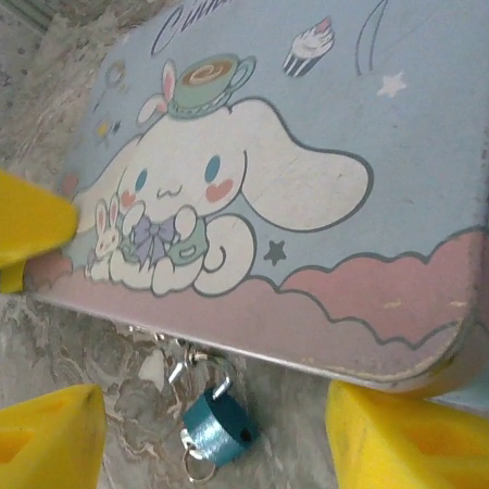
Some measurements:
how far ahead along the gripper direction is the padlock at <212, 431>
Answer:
3.8 centimetres
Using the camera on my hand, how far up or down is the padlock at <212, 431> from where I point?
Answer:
Down: 5.4 centimetres
